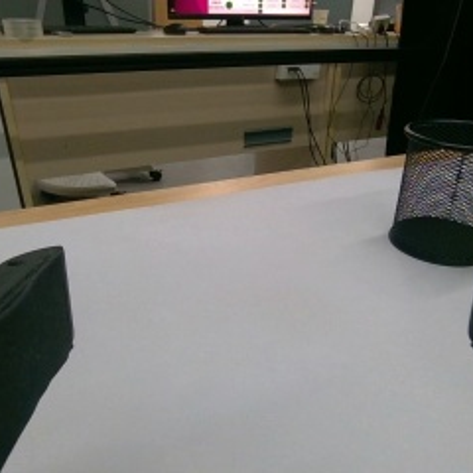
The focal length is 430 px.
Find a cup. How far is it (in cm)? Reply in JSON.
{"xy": [454, 194], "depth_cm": 31.8}
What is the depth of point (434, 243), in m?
0.340
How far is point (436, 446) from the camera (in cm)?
19.6
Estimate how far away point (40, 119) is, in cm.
132.5
